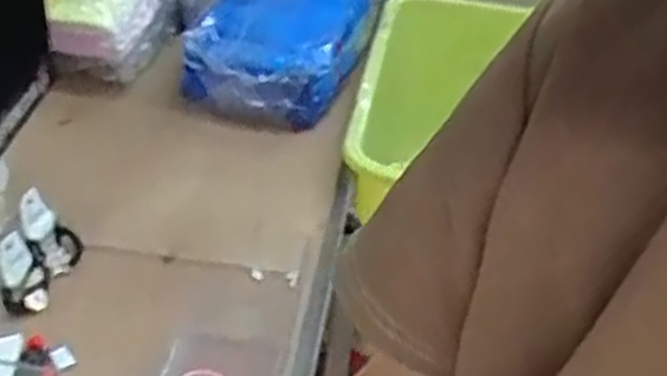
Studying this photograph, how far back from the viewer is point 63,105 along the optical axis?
3.458 ft

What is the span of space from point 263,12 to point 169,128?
21.3 centimetres

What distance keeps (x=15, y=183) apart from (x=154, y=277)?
24.7 cm

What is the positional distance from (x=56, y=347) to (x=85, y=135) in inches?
14.06

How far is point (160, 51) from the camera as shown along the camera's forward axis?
1144 millimetres

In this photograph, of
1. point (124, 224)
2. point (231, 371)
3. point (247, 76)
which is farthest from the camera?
point (247, 76)

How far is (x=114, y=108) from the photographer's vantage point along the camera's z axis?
3.590 feet

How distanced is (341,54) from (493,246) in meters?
0.900

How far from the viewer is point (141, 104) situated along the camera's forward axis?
1.111m

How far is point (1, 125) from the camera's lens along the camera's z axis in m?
0.976

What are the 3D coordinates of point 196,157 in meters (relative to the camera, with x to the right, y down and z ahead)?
(-0.156, -0.034, 1.014)

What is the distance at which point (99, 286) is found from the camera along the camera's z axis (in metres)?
0.848

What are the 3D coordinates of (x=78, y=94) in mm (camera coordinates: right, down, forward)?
(-313, -115, 1082)

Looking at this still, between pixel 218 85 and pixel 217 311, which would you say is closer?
pixel 217 311

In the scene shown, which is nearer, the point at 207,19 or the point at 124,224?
the point at 124,224

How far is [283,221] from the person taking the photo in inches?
38.13

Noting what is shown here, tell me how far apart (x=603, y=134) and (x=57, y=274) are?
70.9cm

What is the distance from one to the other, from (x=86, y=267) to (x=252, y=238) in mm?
178

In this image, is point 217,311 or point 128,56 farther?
point 128,56

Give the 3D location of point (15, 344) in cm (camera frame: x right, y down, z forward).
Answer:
(-27.7, 13.7, 76.9)

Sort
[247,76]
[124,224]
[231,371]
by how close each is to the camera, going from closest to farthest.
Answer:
[231,371], [124,224], [247,76]

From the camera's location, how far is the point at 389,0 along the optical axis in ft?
4.297

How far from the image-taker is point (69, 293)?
837 millimetres
